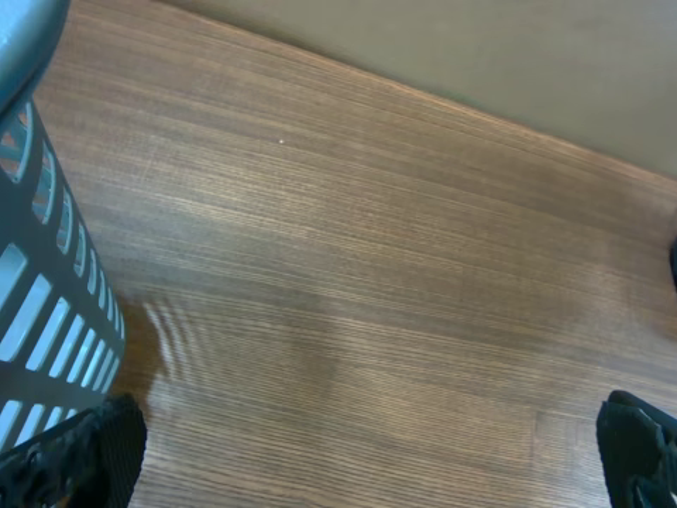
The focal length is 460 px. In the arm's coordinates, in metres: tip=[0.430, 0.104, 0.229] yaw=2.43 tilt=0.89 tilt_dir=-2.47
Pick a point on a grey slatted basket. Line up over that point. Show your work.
Grey slatted basket: at (59, 332)
Spot straight below the gripper: (293, 443)
Gap right in the image ≈ -0.101 m
Gap up in the image ≈ 0.034 m
Image right, in the arm's axes = (cos(yaw), sin(yaw)) = (cos(2.43), sin(2.43)) = (-0.757, 0.653)
Image up, in the arm's axes = (-sin(yaw), cos(yaw)) = (-0.653, -0.757)
Move = gap right × image right + gap up × image up = -0.101 × (-0.757, 0.653) + 0.034 × (-0.653, -0.757) = (0.054, -0.092) m
New position = tip + move = (0.430, 0.104) + (0.054, -0.092) = (0.484, 0.012) m
Length of the move = √(0.054² + (-0.092)²) = 0.107 m
Lined up before the move (within 0.02 m)? 0.107 ≥ 0.02, so no
